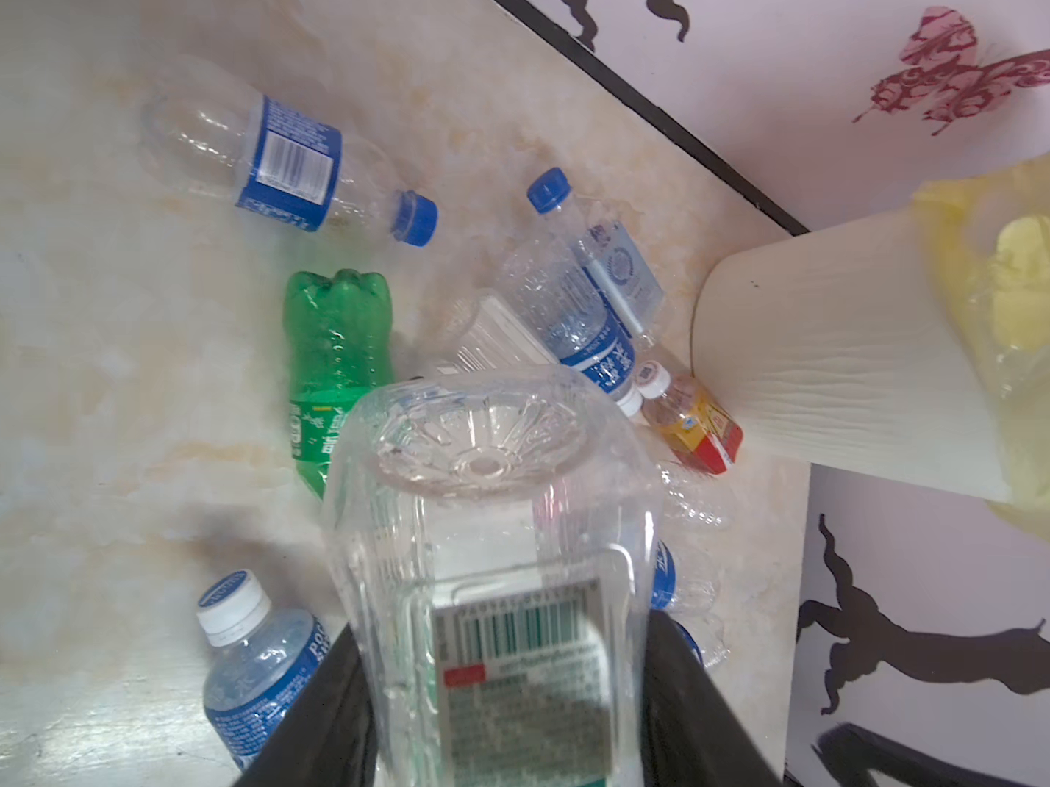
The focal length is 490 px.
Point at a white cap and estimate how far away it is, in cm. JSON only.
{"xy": [236, 604], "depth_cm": 25.1}
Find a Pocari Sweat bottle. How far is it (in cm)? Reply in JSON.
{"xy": [231, 145], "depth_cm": 24.5}
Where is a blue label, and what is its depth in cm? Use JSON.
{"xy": [290, 188], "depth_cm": 26.1}
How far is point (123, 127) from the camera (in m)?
0.262
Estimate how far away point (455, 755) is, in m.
0.076
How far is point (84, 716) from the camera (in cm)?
25.2
